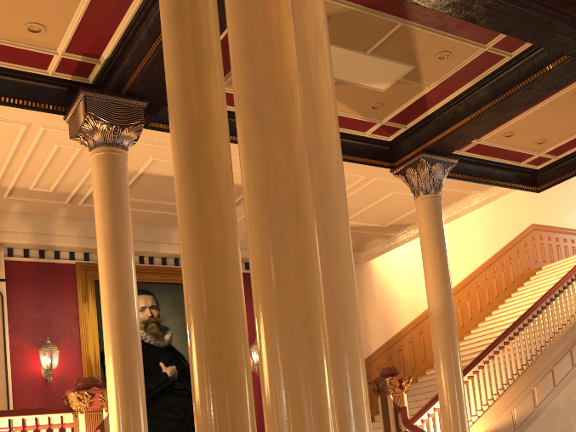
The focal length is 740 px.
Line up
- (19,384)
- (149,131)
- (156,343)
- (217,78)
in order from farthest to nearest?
(156,343), (19,384), (149,131), (217,78)

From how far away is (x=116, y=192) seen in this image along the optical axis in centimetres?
769

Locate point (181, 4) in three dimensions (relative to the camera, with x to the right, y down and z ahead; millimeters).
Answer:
(-634, -1210, 4834)

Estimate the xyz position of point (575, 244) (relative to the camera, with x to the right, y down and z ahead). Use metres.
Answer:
(7.68, 0.70, 19.57)

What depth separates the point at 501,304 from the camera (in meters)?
17.4

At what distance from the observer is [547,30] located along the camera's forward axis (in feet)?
24.5

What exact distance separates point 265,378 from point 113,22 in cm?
482

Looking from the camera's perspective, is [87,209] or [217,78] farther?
[87,209]

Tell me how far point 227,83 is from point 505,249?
11.5m

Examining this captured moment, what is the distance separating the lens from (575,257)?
1773 centimetres

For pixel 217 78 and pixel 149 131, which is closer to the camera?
pixel 217 78

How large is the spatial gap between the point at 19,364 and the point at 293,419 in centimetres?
910

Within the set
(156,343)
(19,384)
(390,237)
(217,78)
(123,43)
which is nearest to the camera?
(217,78)

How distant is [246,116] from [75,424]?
18.1 feet

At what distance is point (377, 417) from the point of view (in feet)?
47.4

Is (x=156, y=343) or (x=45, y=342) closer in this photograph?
(x=45, y=342)

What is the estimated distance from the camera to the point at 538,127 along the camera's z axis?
10.3 m

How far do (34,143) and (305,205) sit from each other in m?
6.75

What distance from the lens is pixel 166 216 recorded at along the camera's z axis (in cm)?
1253

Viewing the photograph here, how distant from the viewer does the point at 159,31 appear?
7.14 metres

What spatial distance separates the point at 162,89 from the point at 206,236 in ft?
12.7

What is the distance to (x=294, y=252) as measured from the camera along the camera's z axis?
3598mm

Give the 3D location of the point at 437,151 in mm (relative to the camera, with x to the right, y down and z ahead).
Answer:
(1943, -825, 9959)
